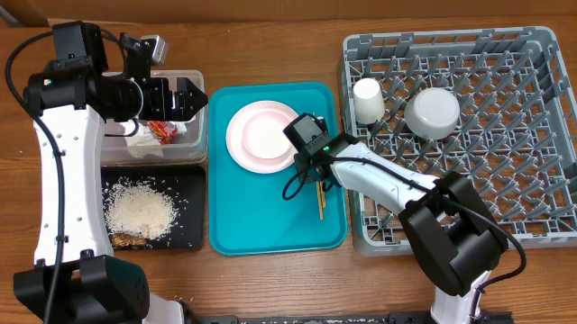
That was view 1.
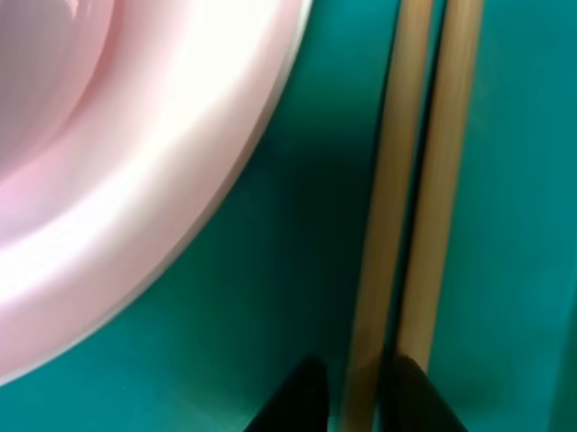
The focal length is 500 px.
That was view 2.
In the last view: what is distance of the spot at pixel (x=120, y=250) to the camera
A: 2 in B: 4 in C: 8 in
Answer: B
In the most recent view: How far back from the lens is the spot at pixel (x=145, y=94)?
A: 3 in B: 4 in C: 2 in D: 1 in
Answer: B
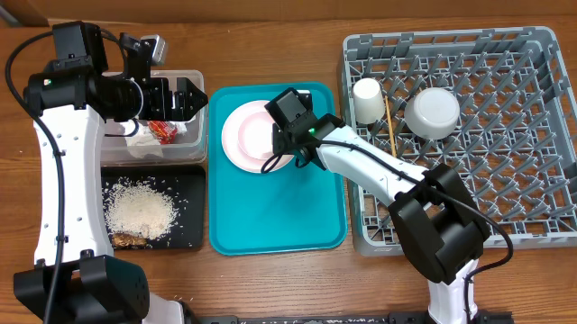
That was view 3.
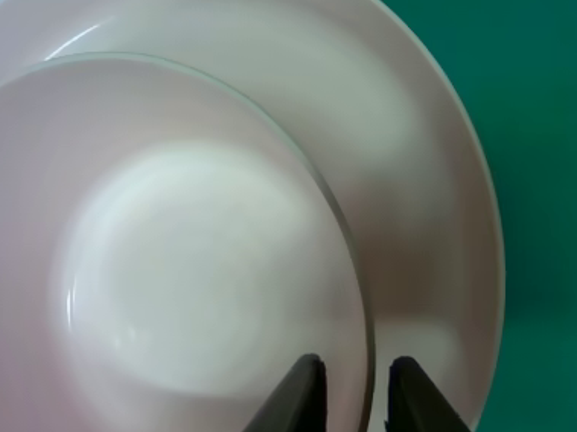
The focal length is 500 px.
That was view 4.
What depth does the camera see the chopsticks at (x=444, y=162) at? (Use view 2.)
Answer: 4 in.
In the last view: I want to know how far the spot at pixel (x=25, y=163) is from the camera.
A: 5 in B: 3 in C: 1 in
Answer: A
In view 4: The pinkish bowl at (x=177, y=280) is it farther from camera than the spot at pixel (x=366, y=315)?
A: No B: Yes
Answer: B
